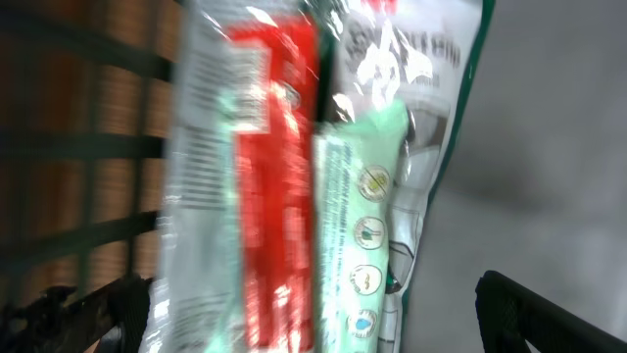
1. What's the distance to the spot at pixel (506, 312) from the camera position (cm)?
7.9
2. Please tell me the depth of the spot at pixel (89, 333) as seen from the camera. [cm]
7.0
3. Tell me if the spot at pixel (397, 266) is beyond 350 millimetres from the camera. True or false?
false
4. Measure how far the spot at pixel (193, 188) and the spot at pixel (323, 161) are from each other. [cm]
6.7
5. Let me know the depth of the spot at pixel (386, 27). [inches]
5.3
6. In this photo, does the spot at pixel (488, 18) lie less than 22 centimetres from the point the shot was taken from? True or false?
true
